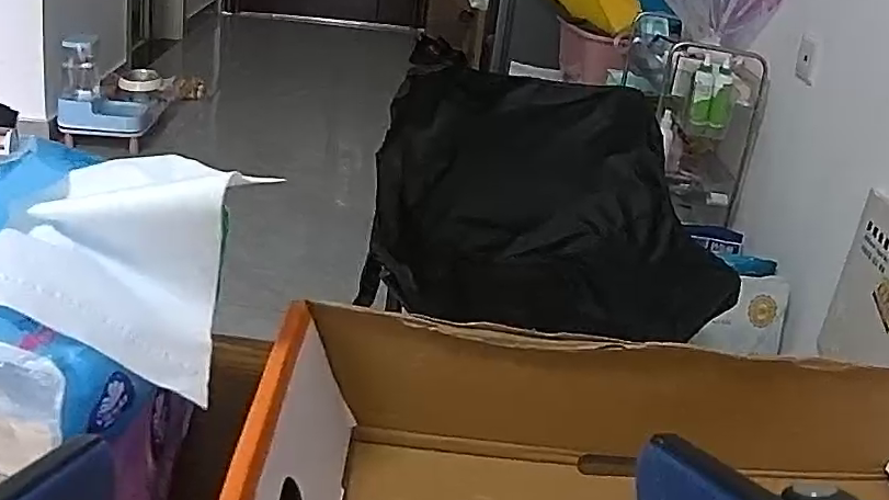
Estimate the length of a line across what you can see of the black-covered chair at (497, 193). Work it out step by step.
Physical span ~ 51.6 cm
Endpoints: (375, 168), (690, 234)
Apparent span = sqrt((690 - 375)**2 + (234 - 168)**2) = 322 px
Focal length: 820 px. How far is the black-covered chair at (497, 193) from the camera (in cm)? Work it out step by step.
Depth = focal length * physical span / apparent span = 820 * 51.6 / 322 = 131.4 cm
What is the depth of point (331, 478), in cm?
31.5
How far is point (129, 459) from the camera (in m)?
0.260
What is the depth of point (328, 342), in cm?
34.3
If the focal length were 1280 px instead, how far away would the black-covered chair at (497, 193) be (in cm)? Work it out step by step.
Depth = focal length * physical span / apparent span = 1280 * 51.6 / 322 = 205.1 cm
